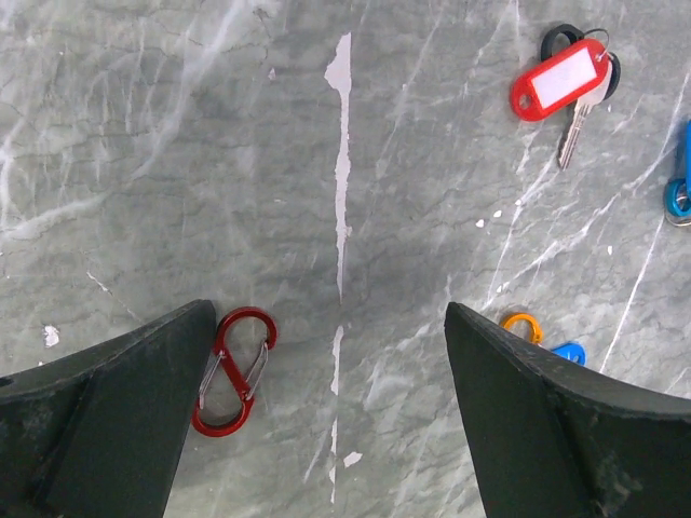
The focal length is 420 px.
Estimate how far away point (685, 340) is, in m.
0.28
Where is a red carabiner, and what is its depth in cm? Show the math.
Position in the image: (243, 383)
Edges: (212, 436), (256, 307)
Apparent size = sqrt((256 - 212)^2 + (436 - 307)^2) = 136 px
Actual size: about 5.2 cm
Depth = focal length * actual size / apparent size = 420 * 5.2 / 136 = 16.1 cm
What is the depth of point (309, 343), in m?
0.17
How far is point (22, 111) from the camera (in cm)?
12.3
